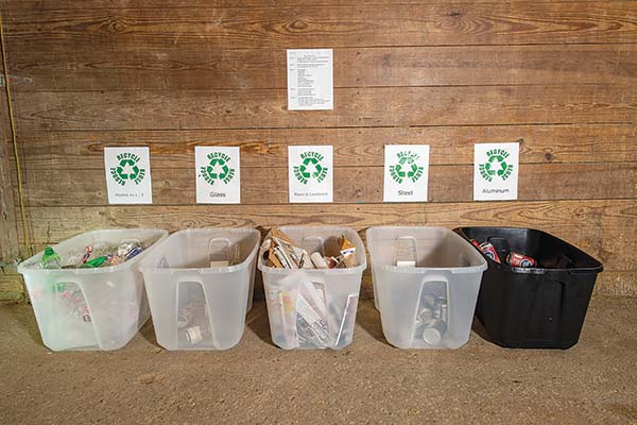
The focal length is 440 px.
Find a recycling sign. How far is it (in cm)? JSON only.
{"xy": [496, 171], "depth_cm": 212.8}
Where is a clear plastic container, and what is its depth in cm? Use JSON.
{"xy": [90, 293], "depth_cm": 172.4}
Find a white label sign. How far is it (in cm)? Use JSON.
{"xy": [310, 80], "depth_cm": 205.5}
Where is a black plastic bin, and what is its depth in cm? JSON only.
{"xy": [533, 289], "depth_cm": 168.8}
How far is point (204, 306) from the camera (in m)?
1.749
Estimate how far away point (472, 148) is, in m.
2.116
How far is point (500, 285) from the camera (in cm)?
173.2
